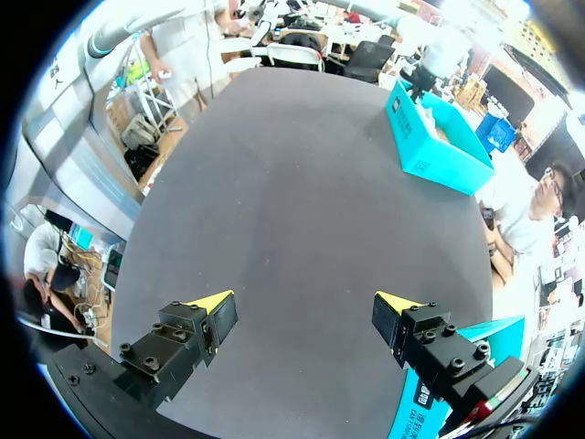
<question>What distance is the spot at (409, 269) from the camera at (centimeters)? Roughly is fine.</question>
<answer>Around 35cm.</answer>
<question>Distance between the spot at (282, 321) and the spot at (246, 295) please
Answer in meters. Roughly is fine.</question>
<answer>About 0.08m, straight-line.</answer>
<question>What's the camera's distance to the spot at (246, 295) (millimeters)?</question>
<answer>Maybe 302mm.</answer>
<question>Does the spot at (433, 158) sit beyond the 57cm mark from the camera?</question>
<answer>no</answer>
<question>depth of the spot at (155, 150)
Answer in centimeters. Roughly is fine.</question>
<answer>130cm from the camera.</answer>
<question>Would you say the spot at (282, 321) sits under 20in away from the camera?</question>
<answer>yes</answer>
